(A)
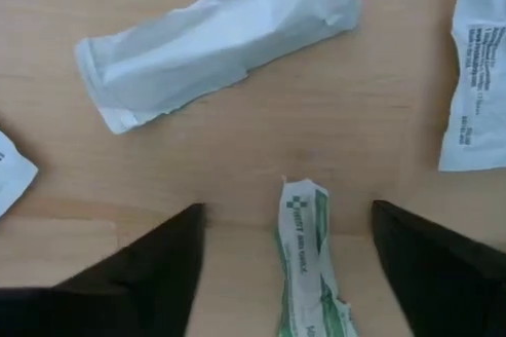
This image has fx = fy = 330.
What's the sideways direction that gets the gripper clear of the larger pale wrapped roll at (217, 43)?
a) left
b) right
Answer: b) right
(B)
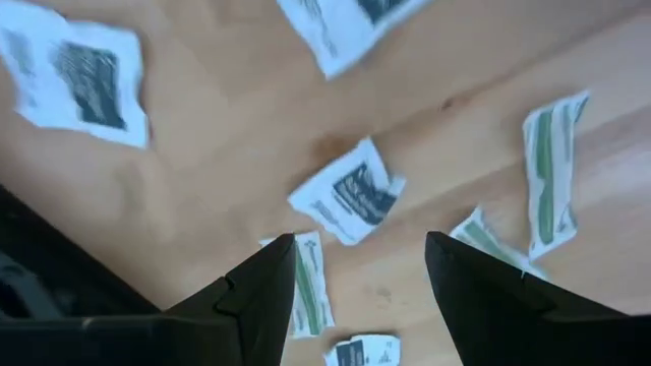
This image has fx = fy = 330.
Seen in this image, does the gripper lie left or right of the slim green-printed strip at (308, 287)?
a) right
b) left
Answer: a) right
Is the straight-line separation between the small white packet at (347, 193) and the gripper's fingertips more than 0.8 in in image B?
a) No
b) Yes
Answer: b) Yes
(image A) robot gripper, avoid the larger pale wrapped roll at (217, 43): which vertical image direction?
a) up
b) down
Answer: b) down
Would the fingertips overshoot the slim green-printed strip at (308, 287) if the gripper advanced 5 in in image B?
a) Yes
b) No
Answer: a) Yes
